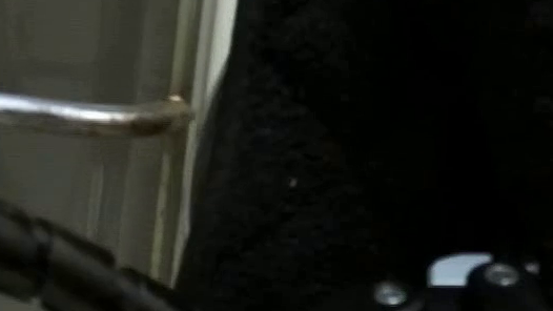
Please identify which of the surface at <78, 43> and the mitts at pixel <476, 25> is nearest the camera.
mitts at pixel <476, 25>

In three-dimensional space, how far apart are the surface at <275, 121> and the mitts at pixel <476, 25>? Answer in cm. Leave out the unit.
4.2

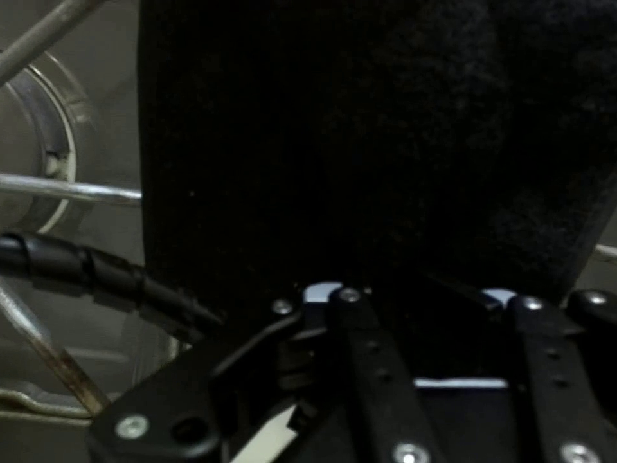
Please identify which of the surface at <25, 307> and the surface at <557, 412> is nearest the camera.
surface at <557, 412>

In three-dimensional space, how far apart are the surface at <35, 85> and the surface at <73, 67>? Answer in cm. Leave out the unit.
1.9

